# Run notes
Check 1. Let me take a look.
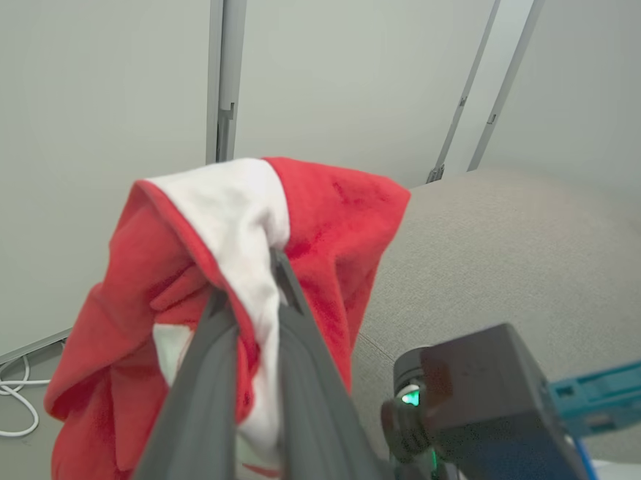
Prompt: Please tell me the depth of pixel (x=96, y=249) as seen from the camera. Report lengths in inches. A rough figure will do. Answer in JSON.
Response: {"result_in": 25}

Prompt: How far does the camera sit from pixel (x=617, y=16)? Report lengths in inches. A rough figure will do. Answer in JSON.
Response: {"result_in": 44}

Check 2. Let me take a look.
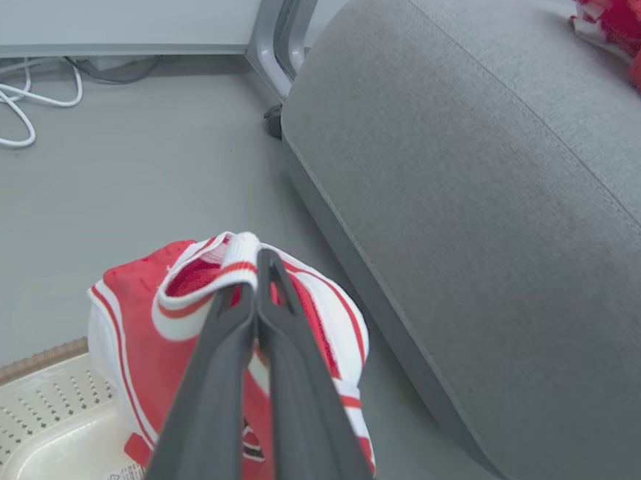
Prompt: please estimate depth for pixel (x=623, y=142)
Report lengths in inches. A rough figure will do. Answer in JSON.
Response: {"result_in": 12}

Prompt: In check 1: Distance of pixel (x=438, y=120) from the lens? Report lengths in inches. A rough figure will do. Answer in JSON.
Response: {"result_in": 55}

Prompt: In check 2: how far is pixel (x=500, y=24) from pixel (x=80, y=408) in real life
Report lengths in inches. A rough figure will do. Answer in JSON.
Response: {"result_in": 21}

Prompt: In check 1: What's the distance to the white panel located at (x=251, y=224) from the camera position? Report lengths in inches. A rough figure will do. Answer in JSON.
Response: {"result_in": 3}

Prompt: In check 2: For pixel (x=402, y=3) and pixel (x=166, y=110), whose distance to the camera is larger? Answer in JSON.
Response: {"result": "pixel (x=166, y=110)"}

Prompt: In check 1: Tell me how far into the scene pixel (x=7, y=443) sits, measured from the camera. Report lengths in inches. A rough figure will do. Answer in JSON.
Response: {"result_in": 21}

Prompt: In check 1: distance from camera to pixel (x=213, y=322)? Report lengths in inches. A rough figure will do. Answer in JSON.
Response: {"result_in": 3}

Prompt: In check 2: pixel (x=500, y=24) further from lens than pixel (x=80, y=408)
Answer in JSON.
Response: {"result": true}

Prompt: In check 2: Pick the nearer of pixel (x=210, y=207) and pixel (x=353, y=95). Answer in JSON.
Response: {"result": "pixel (x=353, y=95)"}

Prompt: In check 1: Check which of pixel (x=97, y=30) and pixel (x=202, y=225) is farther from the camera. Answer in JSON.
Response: {"result": "pixel (x=97, y=30)"}

